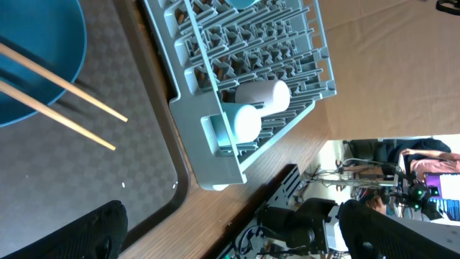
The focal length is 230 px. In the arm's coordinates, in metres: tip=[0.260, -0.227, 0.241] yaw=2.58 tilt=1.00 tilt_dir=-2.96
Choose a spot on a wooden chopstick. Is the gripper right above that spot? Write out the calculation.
Wooden chopstick: pixel (7, 51)
Spot straight below the gripper: (60, 181)
Gap right in the picture ≈ -0.060 m
Gap up in the picture ≈ 0.114 m
Picture right, in the arm's axes = (cos(yaw), sin(yaw)) = (cos(2.58), sin(2.58)) = (-0.846, 0.533)
Picture up, in the arm's axes = (-sin(yaw), cos(yaw)) = (-0.533, -0.846)
Move = gap right × picture right + gap up × picture up = -0.060 × (-0.846, 0.533) + 0.114 × (-0.533, -0.846) = (-0.010, -0.128) m
New position = tip + move = (0.260, -0.227) + (-0.010, -0.128) = (0.250, -0.355) m
Length of the move = √((-0.010)² + (-0.128)²) = 0.128 m
Lined up (within 0.02 m)? 0.128 ≥ 0.02, so no
